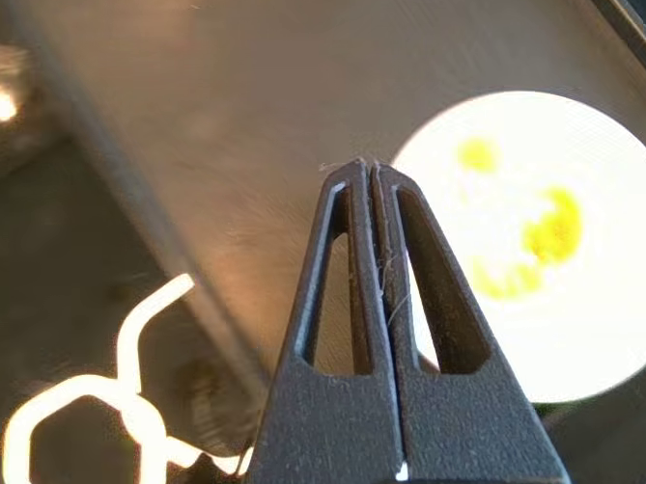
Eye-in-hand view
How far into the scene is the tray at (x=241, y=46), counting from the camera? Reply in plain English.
Along the camera's viewing axis, the tray at (x=241, y=46) is 29.4 centimetres out.
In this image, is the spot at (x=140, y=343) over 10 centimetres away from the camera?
Yes
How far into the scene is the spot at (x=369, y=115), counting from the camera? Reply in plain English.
The estimated depth of the spot at (x=369, y=115) from the camera is 29.1 centimetres.
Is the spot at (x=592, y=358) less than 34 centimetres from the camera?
Yes
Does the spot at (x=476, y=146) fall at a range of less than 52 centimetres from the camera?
Yes
